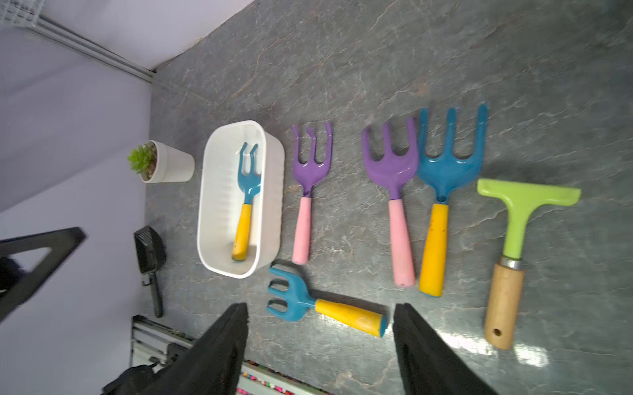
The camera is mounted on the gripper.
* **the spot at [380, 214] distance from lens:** 0.320m
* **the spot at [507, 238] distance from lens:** 0.226m
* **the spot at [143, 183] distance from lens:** 0.698m
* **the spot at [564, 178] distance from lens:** 0.229m
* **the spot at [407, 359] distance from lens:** 0.082m
